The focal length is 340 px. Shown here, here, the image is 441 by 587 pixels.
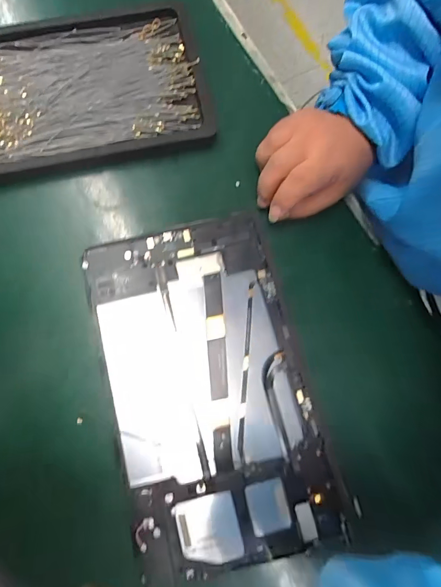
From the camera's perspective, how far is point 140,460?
0.897 feet

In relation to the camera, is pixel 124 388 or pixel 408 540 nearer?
pixel 124 388

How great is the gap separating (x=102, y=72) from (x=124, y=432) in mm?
312

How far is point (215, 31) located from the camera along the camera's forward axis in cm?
31.9

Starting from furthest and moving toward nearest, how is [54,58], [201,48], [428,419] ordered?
[428,419] → [201,48] → [54,58]

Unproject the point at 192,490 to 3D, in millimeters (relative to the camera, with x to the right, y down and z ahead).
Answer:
(-28, 137, 280)

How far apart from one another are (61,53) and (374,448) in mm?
447

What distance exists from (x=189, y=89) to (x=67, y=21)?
0.142m

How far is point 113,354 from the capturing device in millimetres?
270

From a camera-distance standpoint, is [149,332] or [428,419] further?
[428,419]

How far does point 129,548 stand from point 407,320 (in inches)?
11.33

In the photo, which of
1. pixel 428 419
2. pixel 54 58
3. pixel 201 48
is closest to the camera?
pixel 54 58

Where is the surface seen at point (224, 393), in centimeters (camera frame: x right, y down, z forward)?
(-0.4, 7.1, 28.6)

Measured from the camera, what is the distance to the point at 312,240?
0.334 metres

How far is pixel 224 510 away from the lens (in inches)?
11.21

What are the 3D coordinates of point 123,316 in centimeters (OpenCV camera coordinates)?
(-8.2, 1.7, 27.3)

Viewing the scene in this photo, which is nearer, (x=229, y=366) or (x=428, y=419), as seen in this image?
(x=229, y=366)

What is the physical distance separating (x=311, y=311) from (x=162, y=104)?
0.763 ft

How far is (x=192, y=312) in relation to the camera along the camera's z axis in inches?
11.22

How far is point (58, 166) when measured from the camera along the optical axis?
27.4cm

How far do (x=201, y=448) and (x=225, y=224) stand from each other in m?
0.173

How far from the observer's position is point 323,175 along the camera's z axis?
0.948 ft

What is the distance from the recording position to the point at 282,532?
293 mm
